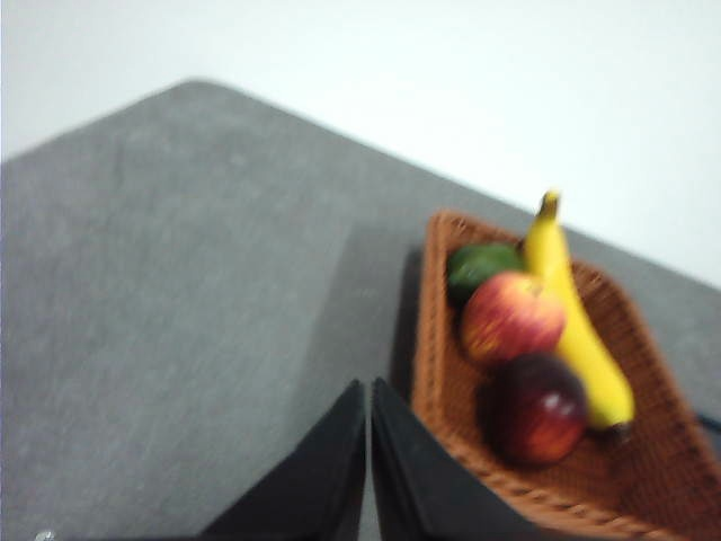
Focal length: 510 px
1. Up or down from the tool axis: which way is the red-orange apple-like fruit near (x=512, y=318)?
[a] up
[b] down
[b] down
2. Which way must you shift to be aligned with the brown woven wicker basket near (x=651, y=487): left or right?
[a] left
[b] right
[b] right
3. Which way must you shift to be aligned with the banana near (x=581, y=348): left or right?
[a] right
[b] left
[a] right
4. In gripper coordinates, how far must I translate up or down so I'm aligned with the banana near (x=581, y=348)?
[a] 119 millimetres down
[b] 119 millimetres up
[a] 119 millimetres down
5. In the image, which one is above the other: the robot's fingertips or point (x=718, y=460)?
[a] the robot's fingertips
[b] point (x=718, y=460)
[a] the robot's fingertips
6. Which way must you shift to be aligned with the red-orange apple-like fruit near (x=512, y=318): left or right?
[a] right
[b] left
[a] right
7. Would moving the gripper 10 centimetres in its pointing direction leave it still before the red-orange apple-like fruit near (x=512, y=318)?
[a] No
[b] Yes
[b] Yes
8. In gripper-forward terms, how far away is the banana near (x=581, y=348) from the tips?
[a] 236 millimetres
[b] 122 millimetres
[a] 236 millimetres
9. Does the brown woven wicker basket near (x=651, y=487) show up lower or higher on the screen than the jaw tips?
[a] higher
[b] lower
[b] lower
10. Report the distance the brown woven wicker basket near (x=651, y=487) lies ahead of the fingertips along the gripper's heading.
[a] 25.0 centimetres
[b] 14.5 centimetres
[b] 14.5 centimetres
